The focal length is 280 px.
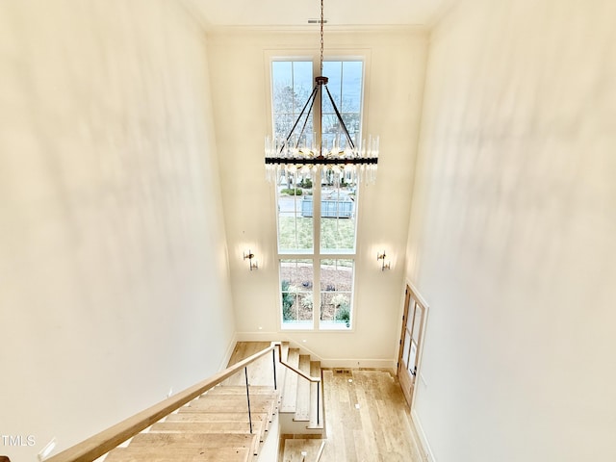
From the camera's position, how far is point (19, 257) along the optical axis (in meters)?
1.58

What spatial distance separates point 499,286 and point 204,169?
13.4 ft

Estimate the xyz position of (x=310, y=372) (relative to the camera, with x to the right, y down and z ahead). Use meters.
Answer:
(0.05, 2.92, 5.85)

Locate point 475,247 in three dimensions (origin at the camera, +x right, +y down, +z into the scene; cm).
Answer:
(184, 18, 310)

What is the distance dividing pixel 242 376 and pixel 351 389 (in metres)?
2.18

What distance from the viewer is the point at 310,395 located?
5.21 meters

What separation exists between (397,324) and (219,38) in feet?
19.9

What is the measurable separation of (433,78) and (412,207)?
6.76 feet

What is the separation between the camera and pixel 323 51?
178 inches

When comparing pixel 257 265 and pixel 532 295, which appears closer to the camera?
pixel 532 295

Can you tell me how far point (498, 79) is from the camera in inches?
109

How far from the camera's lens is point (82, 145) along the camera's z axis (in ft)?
6.59

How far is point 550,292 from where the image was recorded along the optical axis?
209 centimetres

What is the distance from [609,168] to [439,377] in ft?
10.7

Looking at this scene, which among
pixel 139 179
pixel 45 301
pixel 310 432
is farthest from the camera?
pixel 310 432

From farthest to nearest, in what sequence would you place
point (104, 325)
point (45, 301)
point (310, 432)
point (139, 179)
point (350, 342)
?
point (350, 342) → point (310, 432) → point (139, 179) → point (104, 325) → point (45, 301)

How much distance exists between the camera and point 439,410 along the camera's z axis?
3.86 metres

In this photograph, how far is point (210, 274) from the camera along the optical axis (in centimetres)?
458

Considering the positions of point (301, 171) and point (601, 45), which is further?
point (301, 171)

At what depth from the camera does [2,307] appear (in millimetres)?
1483

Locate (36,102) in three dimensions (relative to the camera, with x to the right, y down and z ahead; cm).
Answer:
(-162, -76, 168)

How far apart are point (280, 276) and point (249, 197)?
1.74 metres

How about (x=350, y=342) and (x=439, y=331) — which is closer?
(x=439, y=331)
